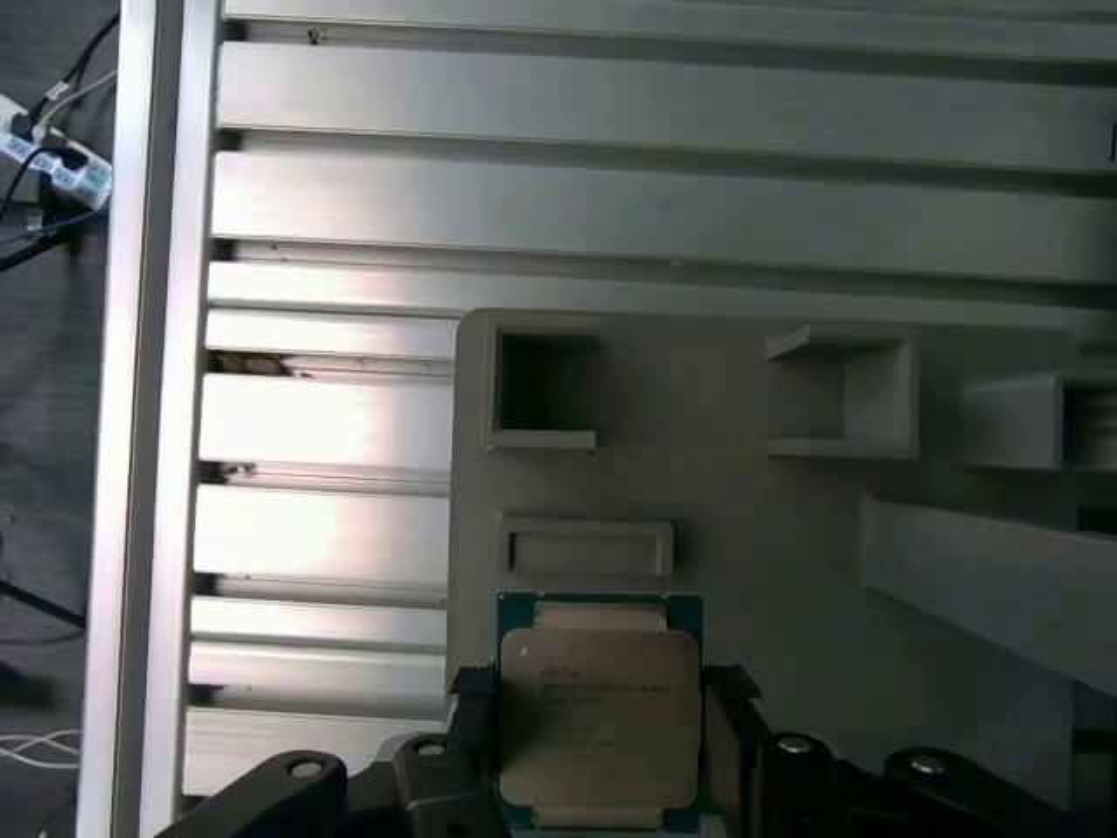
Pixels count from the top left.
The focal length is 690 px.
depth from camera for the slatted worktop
24.4 cm
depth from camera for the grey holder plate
23.7 cm
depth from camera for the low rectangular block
22.5 cm
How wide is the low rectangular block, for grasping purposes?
1.9 cm
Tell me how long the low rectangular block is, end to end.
5.6 cm
